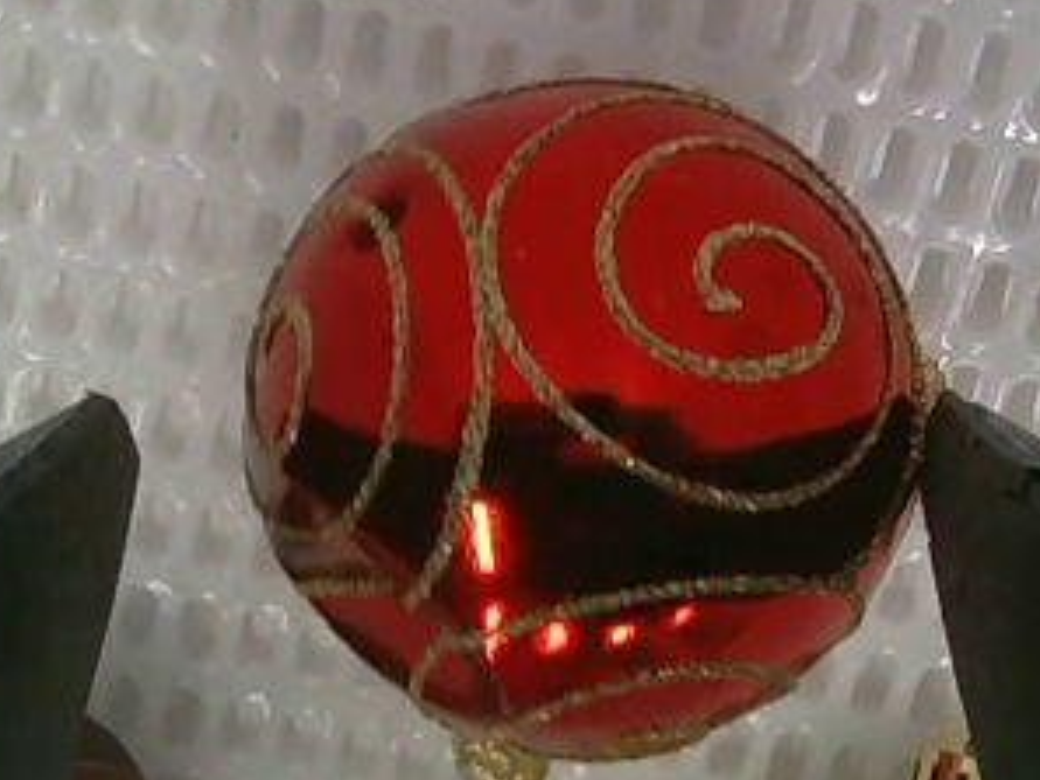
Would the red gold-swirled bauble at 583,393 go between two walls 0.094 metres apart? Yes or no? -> Yes.
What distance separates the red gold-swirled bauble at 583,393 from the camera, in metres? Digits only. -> 0.120
